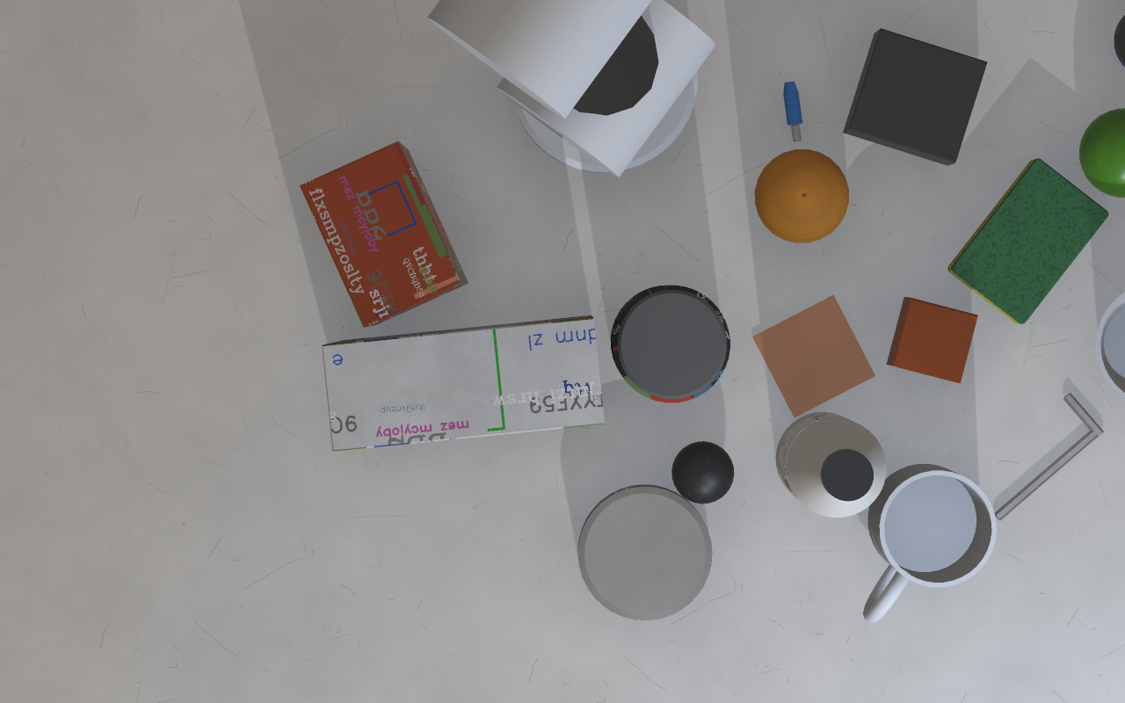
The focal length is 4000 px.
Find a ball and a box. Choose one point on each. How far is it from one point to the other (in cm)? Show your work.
Ball: at (702, 472), depth ~ 252.5 cm
Box: at (384, 234), depth ~ 240.2 cm
Difference across the image ~ 24.4 cm
Depth difference = 252.5 - 240.2 = 12.3 cm
Distance = sqrt(difference across the image**2 + depth difference**2) = sqrt(24.4**2 + 12.3**2) = 27.3 cm
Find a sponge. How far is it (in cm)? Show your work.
Position in the image: (1027, 241)
Edges: (983, 298), (1072, 184)
Apparent size = sqrt((1072 - 983)**2 + (298 - 184)**2) = 145 px
Actual size ~ 9.2 cm
Distance from the camera = focal length * actual size / apparent size = 4000 * 9.2 / 145 = 253.8 cm
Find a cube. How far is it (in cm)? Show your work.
Position in the image: (932, 339)
Edges: (896, 330), (969, 349)
Apparent size = sqrt((969 - 896)**2 + (349 - 330)**2) = 75 px
Actual size ~ 4.8 cm
Distance from the camera = focal length * actual size / apparent size = 4000 * 4.8 / 75 = 256.0 cm
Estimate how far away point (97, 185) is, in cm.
256.2
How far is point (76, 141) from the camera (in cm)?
256.2
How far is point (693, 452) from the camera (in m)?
2.531
